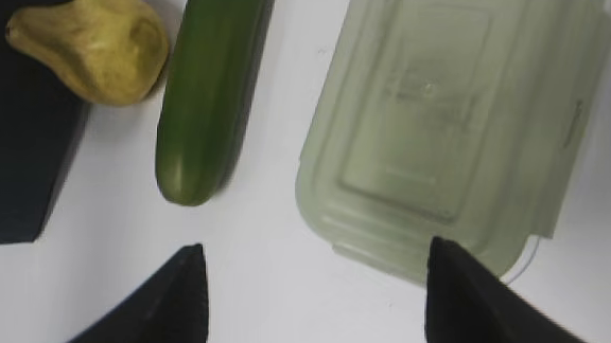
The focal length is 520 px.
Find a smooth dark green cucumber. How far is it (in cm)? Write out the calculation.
Pixel: (213, 66)
Edge pixels: (171, 56), (257, 75)
Span in pixels = sqrt((257 - 171)^2 + (75 - 56)^2) = 88 px
Actual span ≈ 5.2 cm
Depth = focal length * actual span / span in pixels = 520 * 5.2 / 88 = 30.7 cm
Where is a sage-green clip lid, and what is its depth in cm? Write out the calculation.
Pixel: (456, 105)
Edge pixels: (333, 57), (583, 137)
Span in pixels = sqrt((583 - 333)^2 + (137 - 57)^2) = 262 px
Actual span ≈ 10.4 cm
Depth = focal length * actual span / span in pixels = 520 * 10.4 / 262 = 20.6 cm
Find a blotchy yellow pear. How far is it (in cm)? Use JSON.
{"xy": [90, 46], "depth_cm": 30.1}
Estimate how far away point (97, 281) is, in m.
0.349
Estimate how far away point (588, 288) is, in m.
0.226
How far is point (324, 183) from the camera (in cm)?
21.9
